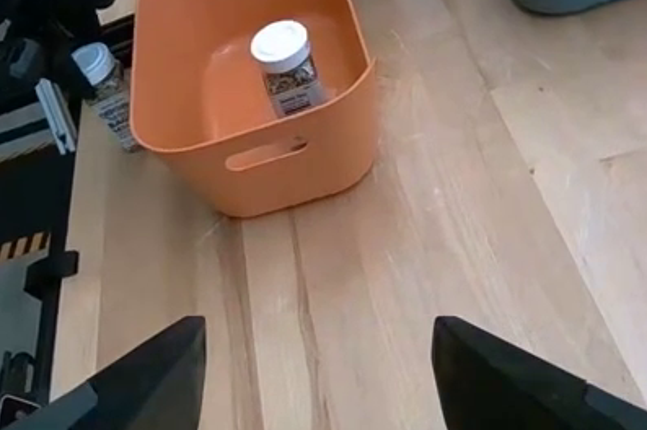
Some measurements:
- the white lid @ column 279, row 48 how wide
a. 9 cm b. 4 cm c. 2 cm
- b
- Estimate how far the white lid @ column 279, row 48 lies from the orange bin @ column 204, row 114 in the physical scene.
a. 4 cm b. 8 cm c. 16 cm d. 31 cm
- c
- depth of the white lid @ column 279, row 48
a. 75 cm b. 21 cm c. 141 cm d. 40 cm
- d
